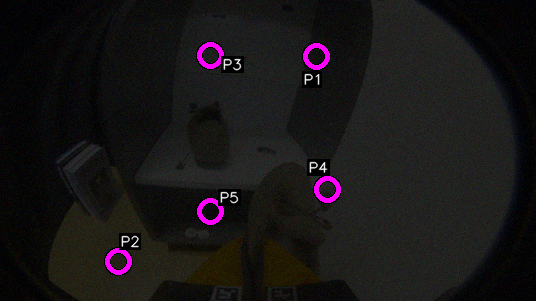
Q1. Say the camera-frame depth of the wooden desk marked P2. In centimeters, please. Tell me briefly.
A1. Approximately 27.3 cm.

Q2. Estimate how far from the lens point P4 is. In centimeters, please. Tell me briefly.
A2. Point P4 sits about 31.4 cm away.

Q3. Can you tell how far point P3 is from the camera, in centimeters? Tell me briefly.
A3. Point P3 sits about 38.9 cm away.

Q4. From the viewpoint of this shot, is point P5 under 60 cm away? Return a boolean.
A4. true

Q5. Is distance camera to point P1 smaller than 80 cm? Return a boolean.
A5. true

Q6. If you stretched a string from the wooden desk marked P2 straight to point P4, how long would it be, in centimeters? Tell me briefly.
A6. Approximately 59.5 cm.

